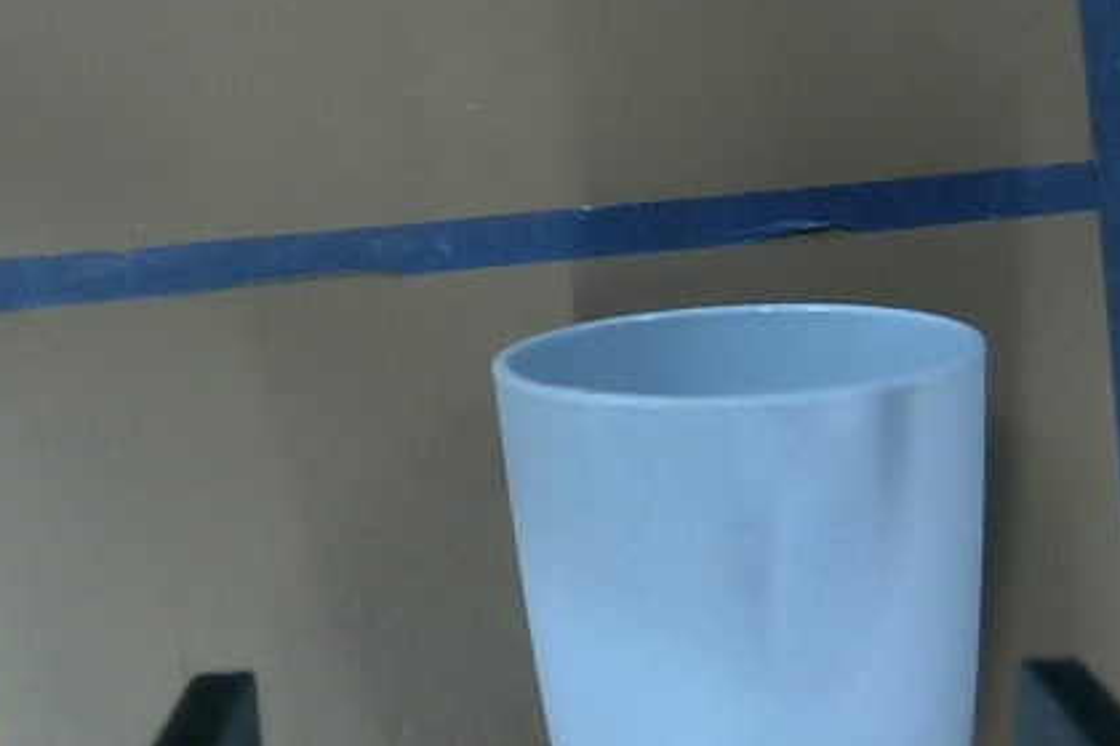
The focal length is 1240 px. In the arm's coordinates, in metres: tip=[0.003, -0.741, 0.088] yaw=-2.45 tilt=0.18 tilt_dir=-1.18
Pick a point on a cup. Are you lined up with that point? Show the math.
Cup: pixel (748, 483)
Where the gripper would land: (606, 639)
Error right in the picture ≈ 0.019 m
Error up in the picture ≈ 0.025 m
Picture right, in the arm's axes = (cos(yaw), sin(yaw)) = (cos(-2.45), sin(-2.45)) = (-0.770, -0.638)
Picture up, in the arm's axes = (-sin(yaw), cos(yaw)) = (0.638, -0.770)
Move = error right × picture right + error up × picture up = 0.019 × (-0.770, -0.638) + 0.025 × (0.638, -0.770) = (0.001, -0.031) m
Goal = tip + move = (0.003, -0.741) + (0.001, -0.031) = (0.004, -0.772) m
Length of the move = √(0.001² + (-0.031)²) = 0.031 m
Lined up (within 0.02 m)? 0.031 ≥ 0.02, so no
